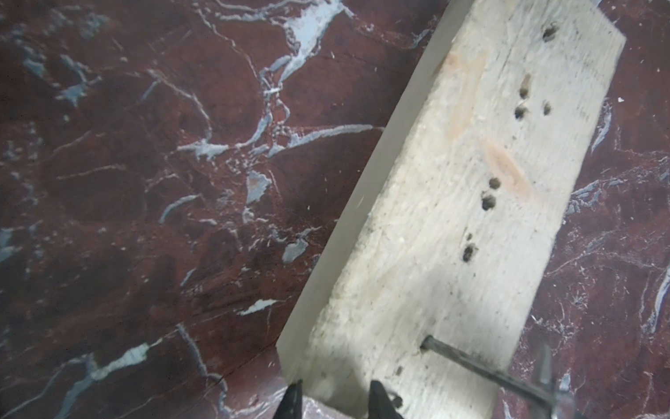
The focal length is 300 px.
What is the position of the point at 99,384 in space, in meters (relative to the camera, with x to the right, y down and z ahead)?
(-0.089, 0.062, 0.110)

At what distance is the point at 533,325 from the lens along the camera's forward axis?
170mm

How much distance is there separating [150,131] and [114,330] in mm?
75

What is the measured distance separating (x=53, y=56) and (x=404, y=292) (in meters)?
0.156

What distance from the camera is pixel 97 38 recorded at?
0.121 m

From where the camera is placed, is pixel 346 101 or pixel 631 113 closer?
pixel 346 101

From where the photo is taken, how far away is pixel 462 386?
10.8cm

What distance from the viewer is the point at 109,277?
0.114 m

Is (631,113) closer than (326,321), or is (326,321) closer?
(326,321)

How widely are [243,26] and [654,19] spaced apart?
29.2cm

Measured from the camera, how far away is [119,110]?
12.1 centimetres

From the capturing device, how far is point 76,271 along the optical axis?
0.112 metres

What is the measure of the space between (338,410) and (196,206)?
9.2cm

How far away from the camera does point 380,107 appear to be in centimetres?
15.4

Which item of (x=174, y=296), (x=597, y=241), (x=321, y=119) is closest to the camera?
(x=174, y=296)

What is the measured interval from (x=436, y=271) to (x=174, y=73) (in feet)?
0.428

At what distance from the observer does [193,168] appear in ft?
0.415

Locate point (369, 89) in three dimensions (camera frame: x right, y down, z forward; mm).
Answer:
(17, -56, 153)

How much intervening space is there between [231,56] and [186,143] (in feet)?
0.136

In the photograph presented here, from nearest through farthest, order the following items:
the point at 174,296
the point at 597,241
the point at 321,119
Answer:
the point at 174,296 → the point at 321,119 → the point at 597,241

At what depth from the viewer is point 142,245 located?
0.119 meters

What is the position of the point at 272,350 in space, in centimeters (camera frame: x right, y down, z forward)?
(-2.8, 5.8, 12.8)

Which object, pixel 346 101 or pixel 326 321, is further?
pixel 346 101
